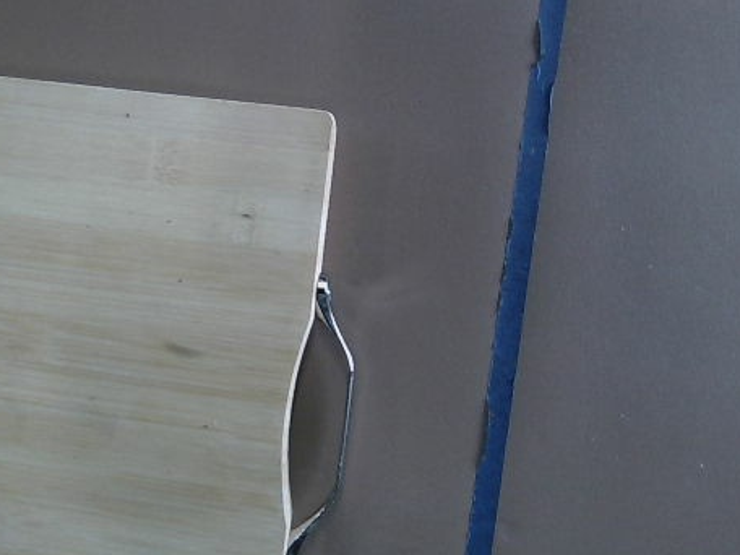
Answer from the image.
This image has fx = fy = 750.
how far is the spot at pixel 242,231 from the spot at pixel 455,112 in real life
Reply in plain English.
They're about 0.096 m apart.

Find the depth of the spot at pixel 706,85. Reply in plain English.
It's about 0.294 m away.

Looking at this photo, what's the depth of the spot at pixel 445,93? Reply in plain English.
I'd say 0.297 m.

How much distance lies between the spot at pixel 380,341 and the spot at pixel 445,93, point to point? Reply in plain English.
About 0.102 m apart.

Need depth of the spot at pixel 455,112 from the camera. Reply in plain English.
Maybe 0.297 m.

Now find how far the spot at pixel 706,85 is from the spot at pixel 362,39. Reply in plain English.
0.133 m or so.

